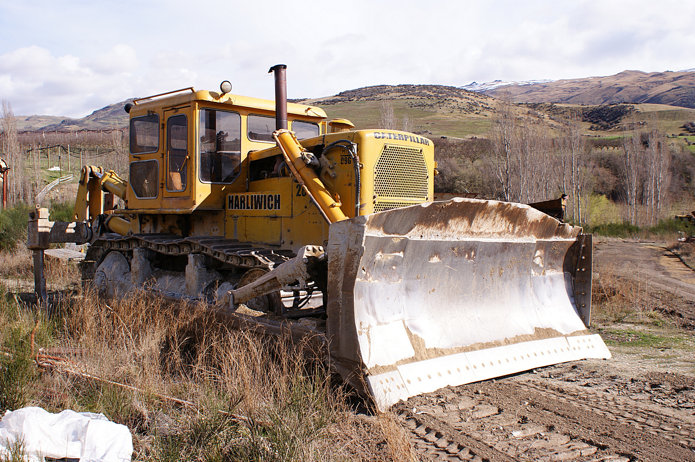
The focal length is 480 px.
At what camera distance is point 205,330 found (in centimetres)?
496

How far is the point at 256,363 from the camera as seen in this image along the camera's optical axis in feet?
12.3

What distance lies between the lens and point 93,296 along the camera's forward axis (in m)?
6.36

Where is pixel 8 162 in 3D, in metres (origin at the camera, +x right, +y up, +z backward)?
(-19.40, 3.94, -27.53)

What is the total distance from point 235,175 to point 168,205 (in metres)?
1.12

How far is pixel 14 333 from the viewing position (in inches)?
184

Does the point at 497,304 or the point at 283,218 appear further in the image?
the point at 283,218

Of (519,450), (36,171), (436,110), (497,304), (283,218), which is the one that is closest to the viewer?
(519,450)

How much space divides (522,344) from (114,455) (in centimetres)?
355

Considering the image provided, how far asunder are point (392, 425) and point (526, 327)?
2443 millimetres

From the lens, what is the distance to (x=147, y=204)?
730 centimetres

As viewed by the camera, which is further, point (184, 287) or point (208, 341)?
point (184, 287)

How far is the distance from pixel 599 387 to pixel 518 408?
0.97 meters

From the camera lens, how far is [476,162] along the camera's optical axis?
1581 inches

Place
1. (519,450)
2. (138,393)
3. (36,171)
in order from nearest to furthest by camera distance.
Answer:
(519,450) → (138,393) → (36,171)

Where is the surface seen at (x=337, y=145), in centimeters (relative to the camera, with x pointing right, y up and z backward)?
(-10, 92, -515)

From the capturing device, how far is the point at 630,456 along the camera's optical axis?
2840 millimetres

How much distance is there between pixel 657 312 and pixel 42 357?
8126 mm

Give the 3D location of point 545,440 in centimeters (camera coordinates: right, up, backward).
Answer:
(126, -133, -306)

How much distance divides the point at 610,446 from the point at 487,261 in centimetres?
214

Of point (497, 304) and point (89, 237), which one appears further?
point (89, 237)

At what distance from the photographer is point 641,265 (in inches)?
540

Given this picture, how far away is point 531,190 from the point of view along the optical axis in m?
24.5
